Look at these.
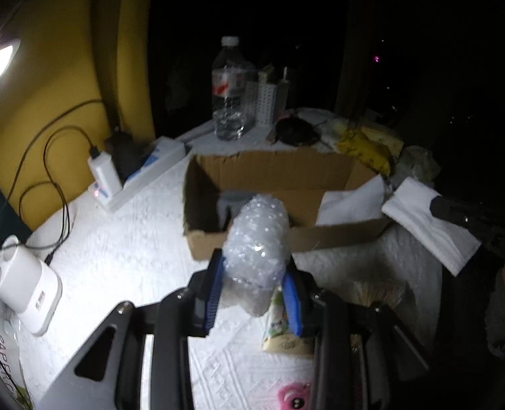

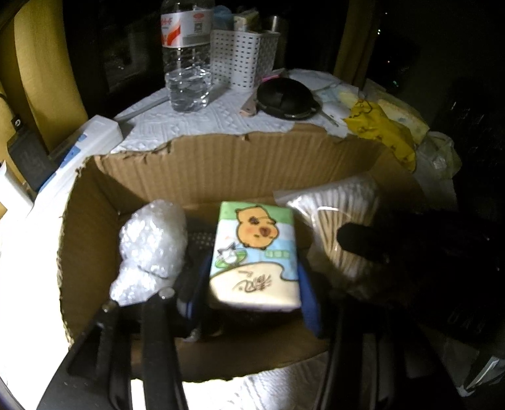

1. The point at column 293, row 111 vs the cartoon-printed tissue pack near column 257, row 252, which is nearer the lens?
cartoon-printed tissue pack near column 257, row 252
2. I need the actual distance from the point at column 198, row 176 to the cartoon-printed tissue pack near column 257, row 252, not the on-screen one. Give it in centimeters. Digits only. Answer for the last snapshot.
8
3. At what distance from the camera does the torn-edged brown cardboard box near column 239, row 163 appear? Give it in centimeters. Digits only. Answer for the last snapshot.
15
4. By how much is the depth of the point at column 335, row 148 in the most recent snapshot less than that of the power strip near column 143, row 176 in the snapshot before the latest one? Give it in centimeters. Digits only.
13
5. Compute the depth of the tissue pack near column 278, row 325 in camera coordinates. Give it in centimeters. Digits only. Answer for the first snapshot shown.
16
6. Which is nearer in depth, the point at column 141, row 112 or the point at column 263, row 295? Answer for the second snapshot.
point at column 263, row 295
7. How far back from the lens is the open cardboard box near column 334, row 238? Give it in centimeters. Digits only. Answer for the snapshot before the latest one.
22
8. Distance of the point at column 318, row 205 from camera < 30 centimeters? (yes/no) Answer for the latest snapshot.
yes
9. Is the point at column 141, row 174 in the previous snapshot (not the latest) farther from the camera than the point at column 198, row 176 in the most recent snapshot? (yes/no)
yes
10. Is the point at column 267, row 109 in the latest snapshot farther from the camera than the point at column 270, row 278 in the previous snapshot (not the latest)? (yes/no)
yes
